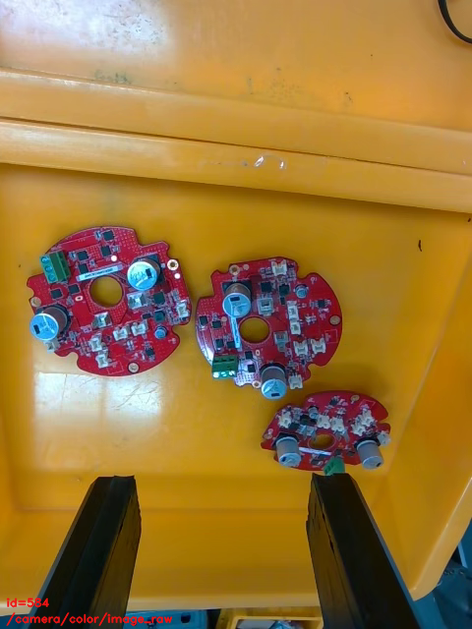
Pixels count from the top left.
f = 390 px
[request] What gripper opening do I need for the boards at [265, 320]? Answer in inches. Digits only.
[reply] 4
